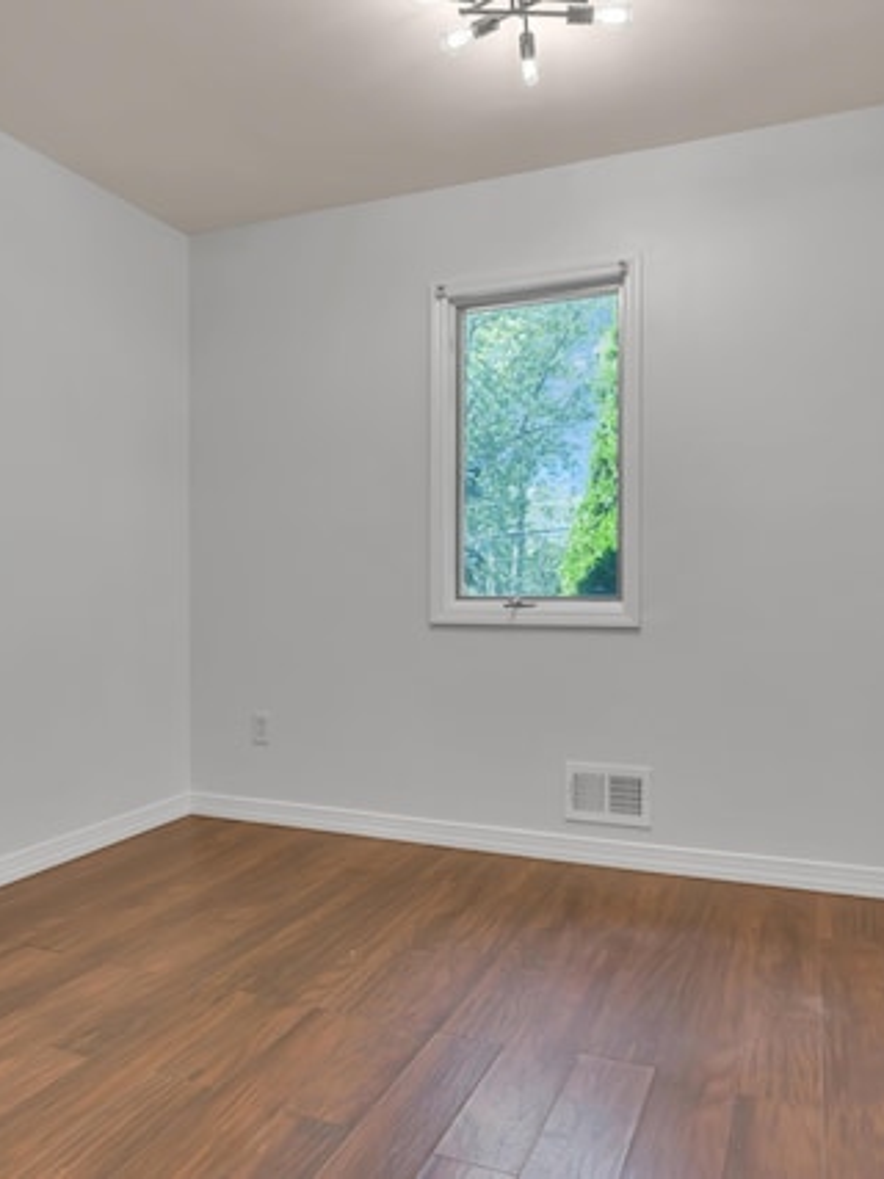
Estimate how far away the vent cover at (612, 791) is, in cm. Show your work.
Edges: (565, 795), (649, 795)
Actual span ≈ 30.2 cm
Span in pixels = 649 - 565 = 84 px
Focal length ≈ 830 px
Distance from the camera = focal length * actual span / span in pixels = 830 * 30.2 / 84 = 298.4 cm
